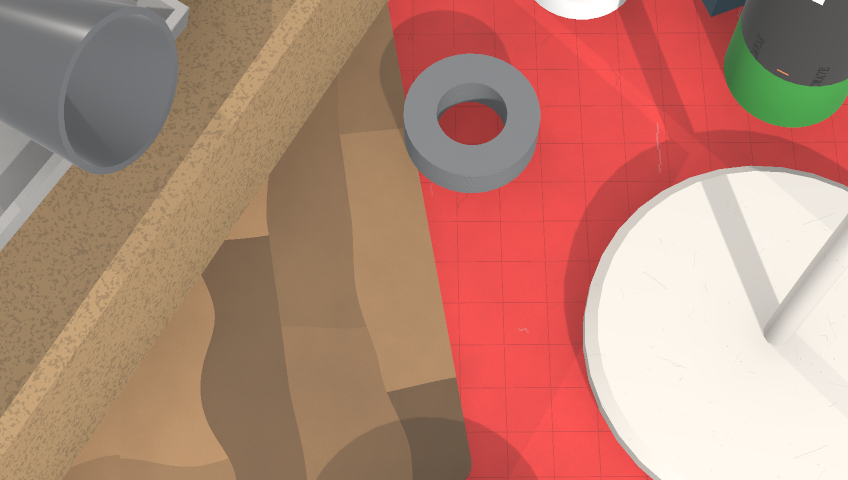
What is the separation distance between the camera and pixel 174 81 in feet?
1.924

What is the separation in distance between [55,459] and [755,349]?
0.967ft

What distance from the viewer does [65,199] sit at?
0.643 meters

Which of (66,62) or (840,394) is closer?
(66,62)

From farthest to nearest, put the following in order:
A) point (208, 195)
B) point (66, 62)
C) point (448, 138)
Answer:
point (448, 138) > point (208, 195) > point (66, 62)

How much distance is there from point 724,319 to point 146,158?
270mm

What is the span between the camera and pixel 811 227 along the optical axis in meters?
0.623

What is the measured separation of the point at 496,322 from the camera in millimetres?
625

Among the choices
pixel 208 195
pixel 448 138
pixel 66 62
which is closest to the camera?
pixel 66 62

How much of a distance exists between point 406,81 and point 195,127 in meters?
0.101

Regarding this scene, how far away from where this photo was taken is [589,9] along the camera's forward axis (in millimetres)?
676

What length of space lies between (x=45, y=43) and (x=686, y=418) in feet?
0.977

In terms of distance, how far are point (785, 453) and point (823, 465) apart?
0.016 meters

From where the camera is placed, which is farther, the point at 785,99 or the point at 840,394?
the point at 785,99

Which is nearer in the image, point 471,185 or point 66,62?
point 66,62

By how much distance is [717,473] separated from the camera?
0.581 metres

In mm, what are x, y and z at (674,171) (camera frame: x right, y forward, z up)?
(115, 653, 32)

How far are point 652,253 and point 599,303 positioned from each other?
34 mm

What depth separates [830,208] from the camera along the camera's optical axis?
0.626 m

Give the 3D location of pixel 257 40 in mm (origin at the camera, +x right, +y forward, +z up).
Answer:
(-79, 675, 95)

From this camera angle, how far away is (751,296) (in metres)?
0.610

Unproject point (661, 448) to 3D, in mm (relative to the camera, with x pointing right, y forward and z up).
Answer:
(98, 585, -86)

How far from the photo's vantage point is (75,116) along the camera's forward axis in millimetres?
594
